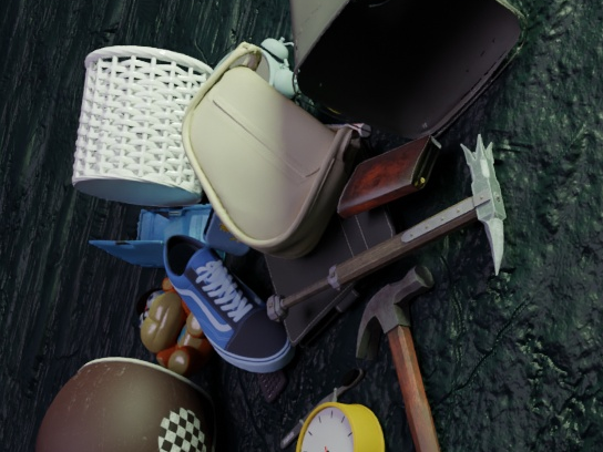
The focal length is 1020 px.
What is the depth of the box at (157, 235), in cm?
146.0
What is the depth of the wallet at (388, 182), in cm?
108.5
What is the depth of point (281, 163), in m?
1.15
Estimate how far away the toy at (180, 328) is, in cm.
139.3
